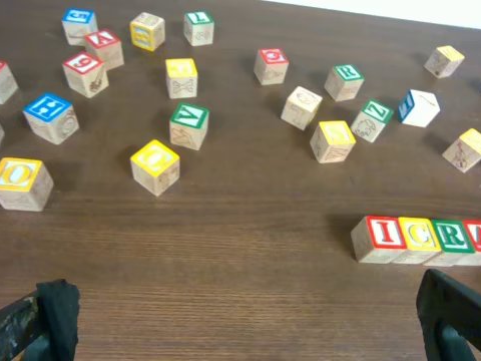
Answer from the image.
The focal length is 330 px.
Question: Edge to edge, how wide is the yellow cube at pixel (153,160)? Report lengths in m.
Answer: Close to 0.041 m.

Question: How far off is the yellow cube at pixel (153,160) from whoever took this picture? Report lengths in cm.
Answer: Its depth is about 27.5 cm.

